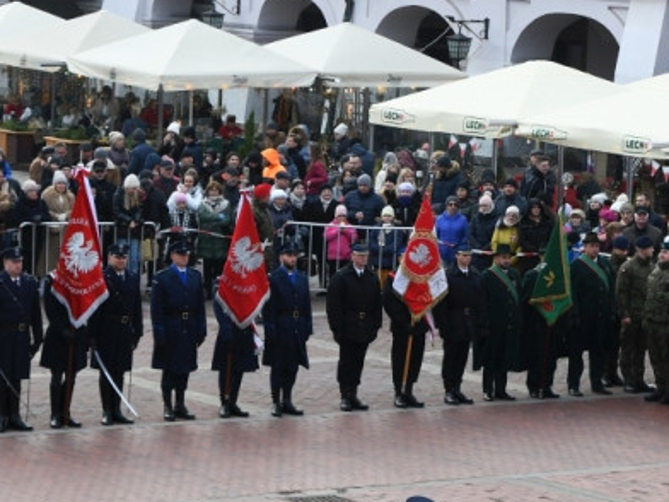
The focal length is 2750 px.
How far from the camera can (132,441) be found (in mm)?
24121

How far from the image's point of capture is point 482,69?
161 ft

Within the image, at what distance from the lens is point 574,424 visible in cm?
2589

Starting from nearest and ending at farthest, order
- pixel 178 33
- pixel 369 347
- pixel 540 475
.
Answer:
pixel 540 475, pixel 369 347, pixel 178 33

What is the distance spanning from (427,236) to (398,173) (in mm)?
8455

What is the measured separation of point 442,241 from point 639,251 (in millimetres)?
3896

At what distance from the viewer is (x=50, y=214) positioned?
31450 millimetres

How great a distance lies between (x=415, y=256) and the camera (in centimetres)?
2638

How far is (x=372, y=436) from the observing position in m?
24.8

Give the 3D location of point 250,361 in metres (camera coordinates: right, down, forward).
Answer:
(-0.78, 1.02, 25.52)

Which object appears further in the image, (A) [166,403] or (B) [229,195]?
(B) [229,195]

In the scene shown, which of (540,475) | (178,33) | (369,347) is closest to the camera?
(540,475)

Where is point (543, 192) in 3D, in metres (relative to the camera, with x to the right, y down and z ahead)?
(2.66, -0.75, 35.06)

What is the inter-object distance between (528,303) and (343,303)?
2.24 metres

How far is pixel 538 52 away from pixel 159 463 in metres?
27.1

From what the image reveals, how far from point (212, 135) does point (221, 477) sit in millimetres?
17844

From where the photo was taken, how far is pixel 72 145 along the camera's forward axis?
43.0 m

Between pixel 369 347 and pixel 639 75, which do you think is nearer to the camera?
pixel 369 347

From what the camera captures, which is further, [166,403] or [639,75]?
[639,75]

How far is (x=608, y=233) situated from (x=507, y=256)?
12.5 feet

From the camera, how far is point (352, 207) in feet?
107

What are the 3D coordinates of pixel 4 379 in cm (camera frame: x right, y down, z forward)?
(-290, 113, 2417)

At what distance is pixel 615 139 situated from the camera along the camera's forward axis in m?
32.1
